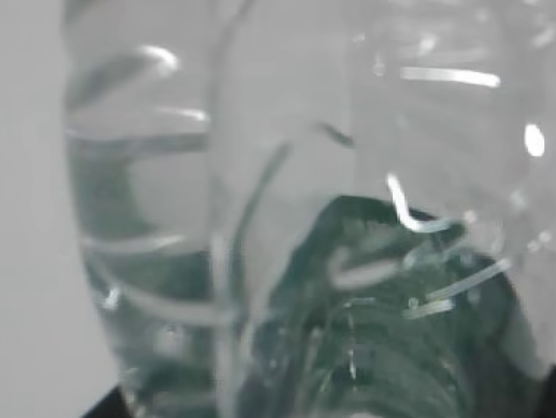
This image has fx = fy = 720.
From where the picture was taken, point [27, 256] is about 40.5 centimetres away.
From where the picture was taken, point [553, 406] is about 8.8 centimetres away.
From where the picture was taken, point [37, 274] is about 41.5 centimetres away.
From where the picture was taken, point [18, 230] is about 39.7 centimetres away.
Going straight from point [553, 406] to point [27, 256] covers 35.9 centimetres.
